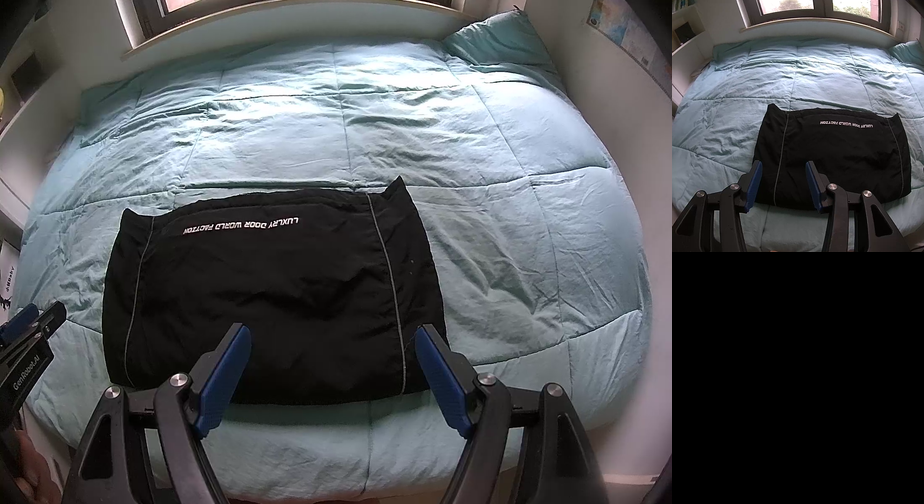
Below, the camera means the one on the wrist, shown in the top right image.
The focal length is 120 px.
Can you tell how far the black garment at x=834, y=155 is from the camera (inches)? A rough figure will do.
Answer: 12 inches
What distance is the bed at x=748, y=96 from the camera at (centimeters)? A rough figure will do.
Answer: 53 centimeters
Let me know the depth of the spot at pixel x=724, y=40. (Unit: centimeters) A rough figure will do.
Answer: 72 centimeters
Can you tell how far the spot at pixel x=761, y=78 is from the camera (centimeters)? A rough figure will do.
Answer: 59 centimeters
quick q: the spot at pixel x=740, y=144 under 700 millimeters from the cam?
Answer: yes
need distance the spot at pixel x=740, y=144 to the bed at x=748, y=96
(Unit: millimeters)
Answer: 245 millimeters
